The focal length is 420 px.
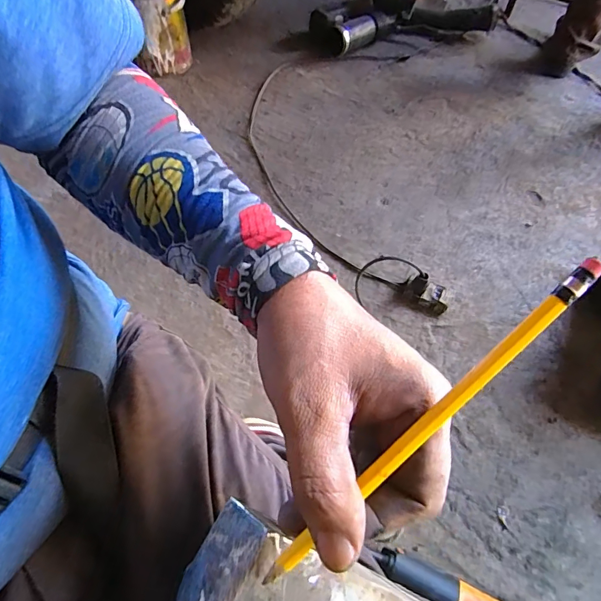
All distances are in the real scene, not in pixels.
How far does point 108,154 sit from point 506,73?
1.424 metres

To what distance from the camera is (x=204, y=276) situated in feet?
0.760

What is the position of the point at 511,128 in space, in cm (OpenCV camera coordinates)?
(57.0, -46.8, 113.4)

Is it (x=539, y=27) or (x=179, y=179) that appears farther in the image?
(x=539, y=27)

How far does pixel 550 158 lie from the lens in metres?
1.073

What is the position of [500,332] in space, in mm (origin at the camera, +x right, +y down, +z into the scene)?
(384, 60, 814)

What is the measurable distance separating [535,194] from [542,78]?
0.503 metres

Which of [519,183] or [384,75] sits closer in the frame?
[519,183]

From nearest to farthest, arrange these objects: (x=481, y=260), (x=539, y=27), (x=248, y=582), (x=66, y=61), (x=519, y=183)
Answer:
(x=248, y=582), (x=66, y=61), (x=481, y=260), (x=519, y=183), (x=539, y=27)

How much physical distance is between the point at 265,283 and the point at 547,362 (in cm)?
79.4

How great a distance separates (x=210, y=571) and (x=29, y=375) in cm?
13.5

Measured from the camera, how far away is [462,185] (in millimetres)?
1013

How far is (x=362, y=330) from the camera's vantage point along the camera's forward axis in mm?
181

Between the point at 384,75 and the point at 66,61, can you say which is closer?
the point at 66,61

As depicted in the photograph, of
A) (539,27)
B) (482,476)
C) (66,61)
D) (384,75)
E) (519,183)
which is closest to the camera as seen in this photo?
(66,61)

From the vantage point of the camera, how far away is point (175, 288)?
0.827m

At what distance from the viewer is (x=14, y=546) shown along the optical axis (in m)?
0.237

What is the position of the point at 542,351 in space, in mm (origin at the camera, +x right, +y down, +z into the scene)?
(465, 97, 817)

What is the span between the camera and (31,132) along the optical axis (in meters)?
0.228

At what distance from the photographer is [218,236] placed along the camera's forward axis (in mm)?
213

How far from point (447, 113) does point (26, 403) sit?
1217 millimetres

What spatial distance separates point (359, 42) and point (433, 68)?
23.9 centimetres

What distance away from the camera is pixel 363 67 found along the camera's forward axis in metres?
1.263
